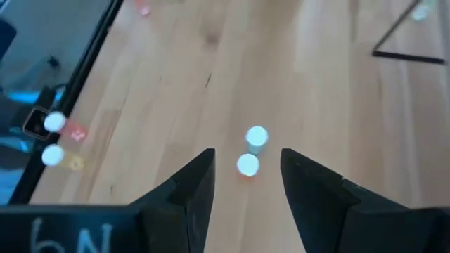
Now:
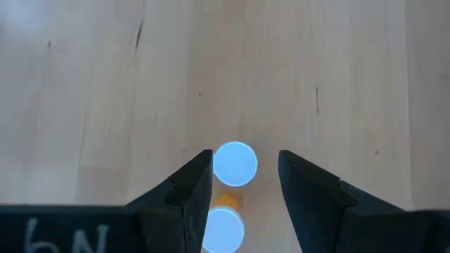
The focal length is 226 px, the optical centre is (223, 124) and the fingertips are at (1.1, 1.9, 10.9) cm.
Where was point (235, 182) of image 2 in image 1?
[256, 143]
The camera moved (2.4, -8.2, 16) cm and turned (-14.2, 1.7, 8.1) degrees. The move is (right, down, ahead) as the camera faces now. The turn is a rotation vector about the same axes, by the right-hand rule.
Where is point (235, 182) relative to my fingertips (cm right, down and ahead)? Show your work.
In image 1: (256, 143)
Lens distortion: small
With the camera's turn undone = (256, 143) rotated by (14.2, -1.7, -8.1) degrees = (248, 82)
Disparity in y = 82 - 182 = -100 px
Pixels from centre = 82 - 124 = -42 px
Depth = (focal length * move down - pixels from centre * move ahead) / disparity = (226 * (-8.2) - (-42) * 16) / (-100) = (-1853.2 - (-672)) / (-100) = -1181.2 / (-100) = 11.8 cm
Right of the camera = (x - centre x) * depth / focal length = (235 - 223) * 11.8 / 226 = 0.6 cm
Down from the camera = (y - centre y) * depth / focal length = (182 - 124) * 11.8 / 226 = 3.0 cm
From the fingertips = (right, down, depth) - fingertips = (0.6, 3.0, 11.8) - (1.1, 1.9, 10.9) = (-0.5, 1.1, 0.9) cm
Is that point where the fingertips would close? maybe
